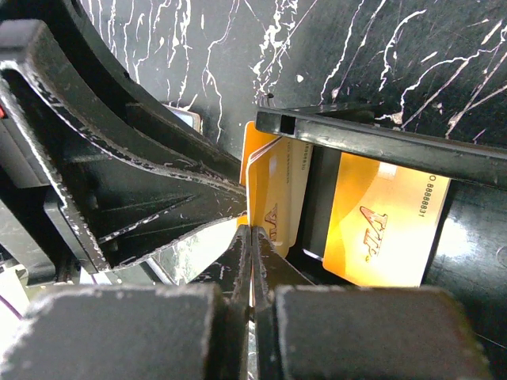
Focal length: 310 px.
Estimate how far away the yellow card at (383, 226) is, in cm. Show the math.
Actual size ≈ 5.5 cm
Opposite edges: (331, 214), (433, 238)
Size in the image = √((433 − 331)² + (238 − 214)²) = 105 px
Distance = focal length × actual size / size in the image = 310 × 5.5 / 105 = 16.2 cm
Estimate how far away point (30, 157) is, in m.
0.10
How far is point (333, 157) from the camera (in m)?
0.18
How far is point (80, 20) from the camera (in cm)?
11.2
